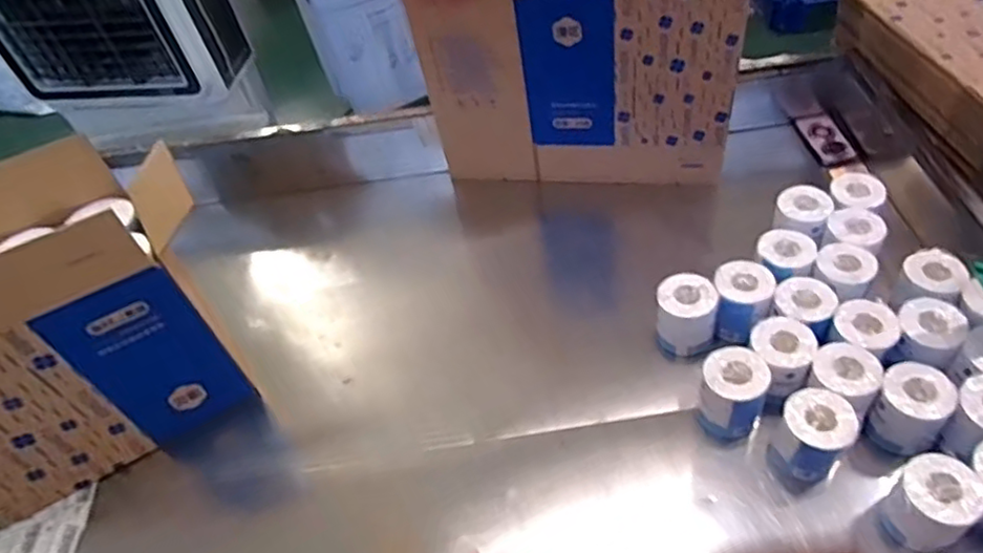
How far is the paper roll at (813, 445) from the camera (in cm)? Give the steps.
Edges: (841, 396), (777, 475)
True size ~ 15.0 cm
Size in the image = sqrt((841 - 777)**2 + (475 - 396)**2) = 102 px
Focal length ~ 650 px
Depth = focal length * true size / size in the image = 650 * 15.0 / 102 = 95.6 cm
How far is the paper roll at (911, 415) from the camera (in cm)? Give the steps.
Edges: (929, 366), (895, 455)
True size ~ 14.5 cm
Size in the image = sqrt((929 - 895)**2 + (455 - 366)**2) = 95 px
Depth = focal length * true size / size in the image = 650 * 14.5 / 95 = 99.2 cm
